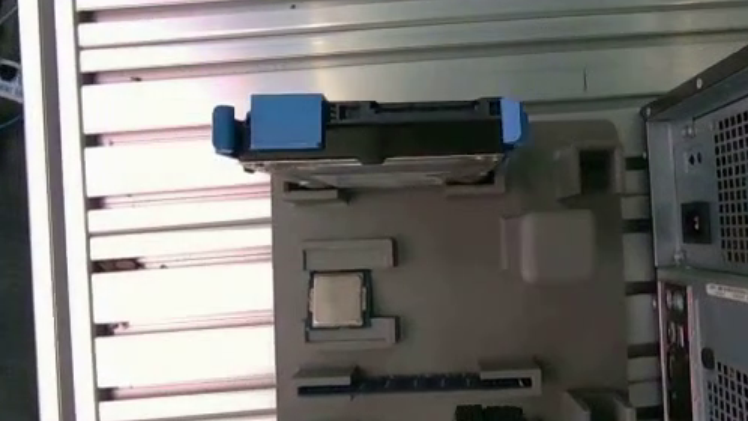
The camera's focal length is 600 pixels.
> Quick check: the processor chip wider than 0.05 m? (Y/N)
N.
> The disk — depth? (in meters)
The z-distance from the camera to the disk is 0.22 m.
